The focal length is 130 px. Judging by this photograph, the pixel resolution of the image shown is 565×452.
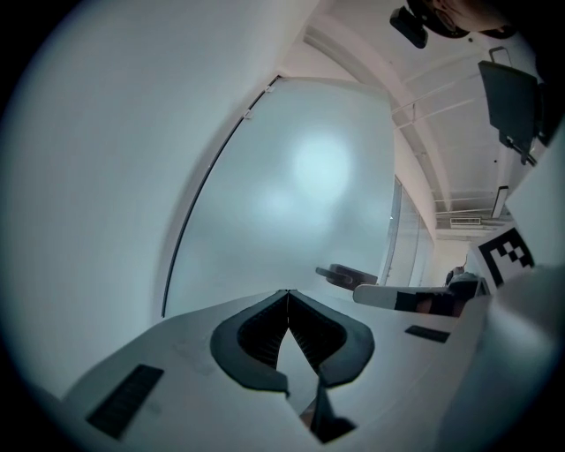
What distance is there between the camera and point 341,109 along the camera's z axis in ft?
1.931

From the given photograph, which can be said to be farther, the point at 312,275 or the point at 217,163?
the point at 217,163

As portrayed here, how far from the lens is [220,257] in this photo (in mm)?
529

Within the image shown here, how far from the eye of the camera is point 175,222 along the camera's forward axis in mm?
542

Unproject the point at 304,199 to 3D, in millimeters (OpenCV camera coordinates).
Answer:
(77, -102, 521)

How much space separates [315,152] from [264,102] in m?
0.571

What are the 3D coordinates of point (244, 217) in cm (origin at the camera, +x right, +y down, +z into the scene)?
(-17.1, -3.4, 54.7)

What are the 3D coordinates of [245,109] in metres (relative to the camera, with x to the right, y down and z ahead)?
(-0.245, -0.737, 0.663)

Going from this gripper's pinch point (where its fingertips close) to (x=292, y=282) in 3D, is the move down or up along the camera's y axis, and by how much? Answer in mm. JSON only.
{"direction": "down", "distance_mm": 158}

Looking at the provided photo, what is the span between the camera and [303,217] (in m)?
0.509

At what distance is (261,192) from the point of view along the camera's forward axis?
0.557 meters

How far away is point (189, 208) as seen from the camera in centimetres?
58.5

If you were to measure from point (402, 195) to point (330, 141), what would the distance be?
1.741m

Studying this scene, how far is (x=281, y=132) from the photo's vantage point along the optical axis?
0.611 m

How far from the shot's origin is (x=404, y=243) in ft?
5.152

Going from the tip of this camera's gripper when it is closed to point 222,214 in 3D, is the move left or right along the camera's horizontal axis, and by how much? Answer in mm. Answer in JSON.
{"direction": "left", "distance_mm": 290}

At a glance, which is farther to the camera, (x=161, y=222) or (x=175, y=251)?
(x=175, y=251)

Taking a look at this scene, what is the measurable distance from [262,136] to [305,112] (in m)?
0.288

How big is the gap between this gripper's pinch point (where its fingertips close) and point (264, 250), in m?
0.409

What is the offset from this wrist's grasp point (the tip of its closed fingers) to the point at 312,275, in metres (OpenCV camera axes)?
(0.094, 0.130, 0.351)

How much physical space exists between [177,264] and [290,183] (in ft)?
2.247

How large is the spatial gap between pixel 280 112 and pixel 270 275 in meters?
0.875

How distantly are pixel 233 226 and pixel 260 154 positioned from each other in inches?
14.67

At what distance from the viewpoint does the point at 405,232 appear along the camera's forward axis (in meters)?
1.577
